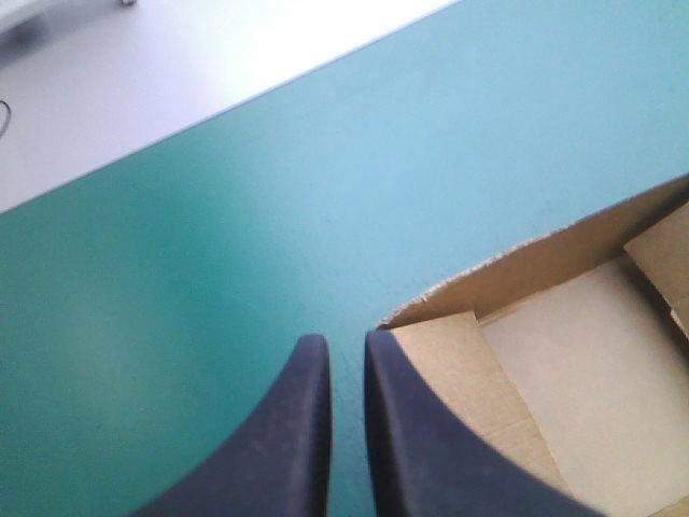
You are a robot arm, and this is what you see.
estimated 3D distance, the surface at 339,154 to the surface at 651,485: 36.8 cm
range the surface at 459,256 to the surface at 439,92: 17.8 cm
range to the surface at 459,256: 46.7 cm
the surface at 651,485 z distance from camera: 38.3 cm
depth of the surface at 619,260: 44.6 cm
